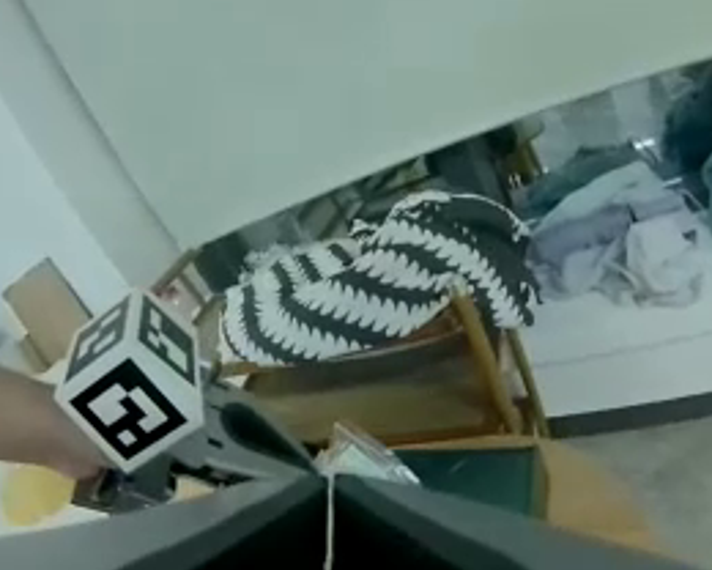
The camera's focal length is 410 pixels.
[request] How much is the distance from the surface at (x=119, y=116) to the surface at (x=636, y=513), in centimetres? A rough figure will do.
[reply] Best guess: 141 centimetres.
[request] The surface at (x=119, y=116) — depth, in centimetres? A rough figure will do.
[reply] Around 104 centimetres.
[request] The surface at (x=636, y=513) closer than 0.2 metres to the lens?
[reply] Nope.
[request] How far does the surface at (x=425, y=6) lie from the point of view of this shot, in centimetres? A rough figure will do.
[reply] Close to 69 centimetres.
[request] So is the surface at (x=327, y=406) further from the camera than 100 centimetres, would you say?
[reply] Nope.
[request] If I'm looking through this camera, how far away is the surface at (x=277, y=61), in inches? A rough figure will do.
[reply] The surface at (x=277, y=61) sits about 33 inches away.
